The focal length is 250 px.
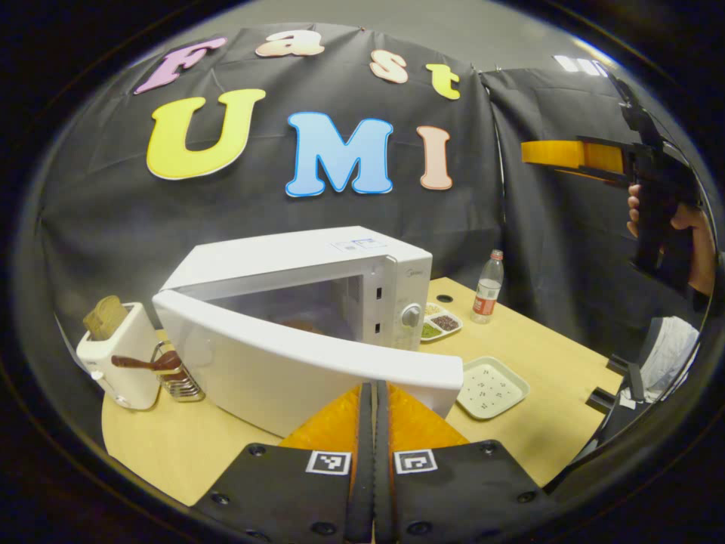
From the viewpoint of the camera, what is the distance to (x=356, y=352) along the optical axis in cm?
15.6

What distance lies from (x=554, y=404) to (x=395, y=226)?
0.77 meters

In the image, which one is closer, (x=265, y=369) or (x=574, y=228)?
(x=265, y=369)

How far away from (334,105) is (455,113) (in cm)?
57.6

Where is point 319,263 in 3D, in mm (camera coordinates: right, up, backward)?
(-63, 15, -350)

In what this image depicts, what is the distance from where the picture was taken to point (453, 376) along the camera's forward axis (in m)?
0.13

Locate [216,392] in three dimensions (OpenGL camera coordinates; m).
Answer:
(-0.208, -0.189, -0.253)

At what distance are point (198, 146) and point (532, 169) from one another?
1.25 m

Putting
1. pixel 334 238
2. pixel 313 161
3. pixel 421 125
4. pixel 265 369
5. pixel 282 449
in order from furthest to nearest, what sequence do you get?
pixel 421 125, pixel 313 161, pixel 334 238, pixel 265 369, pixel 282 449

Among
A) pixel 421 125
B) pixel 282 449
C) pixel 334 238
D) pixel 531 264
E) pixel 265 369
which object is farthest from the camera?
pixel 531 264

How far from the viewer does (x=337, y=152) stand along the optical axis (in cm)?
65.5

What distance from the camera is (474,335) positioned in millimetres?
576

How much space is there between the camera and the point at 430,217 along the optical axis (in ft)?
2.90

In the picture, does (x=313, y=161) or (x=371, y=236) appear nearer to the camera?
(x=371, y=236)

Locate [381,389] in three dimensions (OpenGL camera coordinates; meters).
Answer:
(0.010, -0.077, -0.123)

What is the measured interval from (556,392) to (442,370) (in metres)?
0.47

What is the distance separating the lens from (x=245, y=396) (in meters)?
0.22

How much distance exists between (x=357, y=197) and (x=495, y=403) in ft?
2.39

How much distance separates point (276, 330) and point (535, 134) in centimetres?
125.3

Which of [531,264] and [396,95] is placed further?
[531,264]

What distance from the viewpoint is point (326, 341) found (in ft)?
0.54

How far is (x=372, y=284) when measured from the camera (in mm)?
409

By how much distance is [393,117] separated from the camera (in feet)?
2.30
